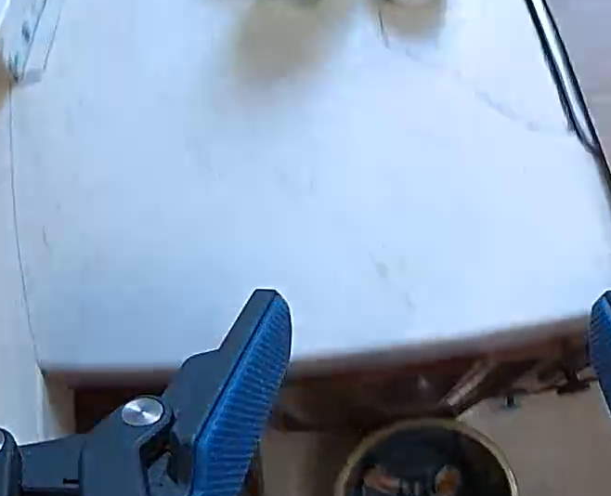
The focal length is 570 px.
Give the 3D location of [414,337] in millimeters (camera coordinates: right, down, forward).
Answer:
(47, 40, 252)

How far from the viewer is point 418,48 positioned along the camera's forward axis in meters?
0.312

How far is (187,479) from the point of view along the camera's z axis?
7.8 centimetres

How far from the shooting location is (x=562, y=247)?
10.15 inches

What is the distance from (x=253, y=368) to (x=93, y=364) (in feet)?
0.625

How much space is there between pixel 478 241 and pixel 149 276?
0.525 ft

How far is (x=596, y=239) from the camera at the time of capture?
257 mm

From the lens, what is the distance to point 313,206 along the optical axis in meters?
0.280

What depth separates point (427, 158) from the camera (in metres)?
0.283

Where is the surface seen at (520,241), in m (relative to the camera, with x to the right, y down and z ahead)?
(0.102, -0.001, 0.262)

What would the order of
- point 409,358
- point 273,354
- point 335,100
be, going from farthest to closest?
point 335,100, point 409,358, point 273,354

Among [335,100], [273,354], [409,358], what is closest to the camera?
[273,354]

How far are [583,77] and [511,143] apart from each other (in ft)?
0.203

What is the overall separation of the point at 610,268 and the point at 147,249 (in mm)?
227

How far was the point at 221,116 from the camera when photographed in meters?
0.306

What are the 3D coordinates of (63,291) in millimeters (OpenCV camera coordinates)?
(-125, 25, 277)

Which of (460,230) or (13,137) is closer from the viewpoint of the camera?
(460,230)

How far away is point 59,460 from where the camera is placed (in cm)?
8.2

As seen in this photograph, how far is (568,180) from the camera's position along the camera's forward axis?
0.270m

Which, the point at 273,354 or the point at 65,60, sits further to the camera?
the point at 65,60

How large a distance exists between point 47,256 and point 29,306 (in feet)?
0.093

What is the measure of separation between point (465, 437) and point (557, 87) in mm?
549
